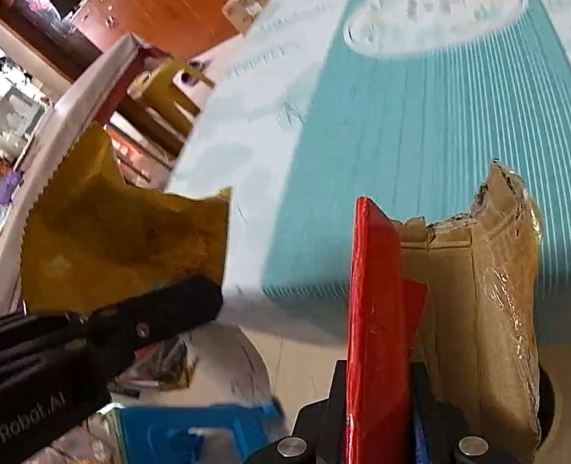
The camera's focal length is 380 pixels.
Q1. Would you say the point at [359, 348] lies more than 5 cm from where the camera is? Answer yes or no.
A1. Yes

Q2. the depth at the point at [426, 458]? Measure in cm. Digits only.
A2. 7

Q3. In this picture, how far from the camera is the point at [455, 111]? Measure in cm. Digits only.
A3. 25

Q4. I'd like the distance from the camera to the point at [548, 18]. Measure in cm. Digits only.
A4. 24

